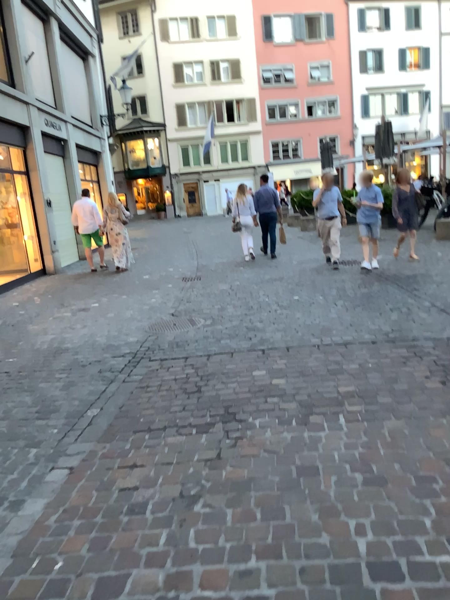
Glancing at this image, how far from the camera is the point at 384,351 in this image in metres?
3.88

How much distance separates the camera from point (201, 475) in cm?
241

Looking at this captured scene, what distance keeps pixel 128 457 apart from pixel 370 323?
278 cm

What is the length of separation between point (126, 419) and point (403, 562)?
6.36 ft

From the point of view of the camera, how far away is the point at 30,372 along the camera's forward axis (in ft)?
14.1

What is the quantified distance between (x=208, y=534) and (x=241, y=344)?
256cm

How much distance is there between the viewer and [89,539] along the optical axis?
6.75 ft

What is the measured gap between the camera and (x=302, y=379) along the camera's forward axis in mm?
3484

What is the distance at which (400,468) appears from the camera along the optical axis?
228 cm

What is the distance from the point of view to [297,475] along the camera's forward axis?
2.30m

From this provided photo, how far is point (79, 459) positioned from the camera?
2758 millimetres

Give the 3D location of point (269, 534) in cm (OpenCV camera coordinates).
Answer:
(18, 93, 193)

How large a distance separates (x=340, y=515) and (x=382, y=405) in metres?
1.08

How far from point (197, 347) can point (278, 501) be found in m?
2.53

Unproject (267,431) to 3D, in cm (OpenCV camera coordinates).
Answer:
(24, 77, 277)

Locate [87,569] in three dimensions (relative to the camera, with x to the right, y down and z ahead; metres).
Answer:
(-0.52, 1.05, 1.88)

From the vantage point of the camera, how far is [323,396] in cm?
317

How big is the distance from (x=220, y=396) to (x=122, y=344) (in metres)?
1.84
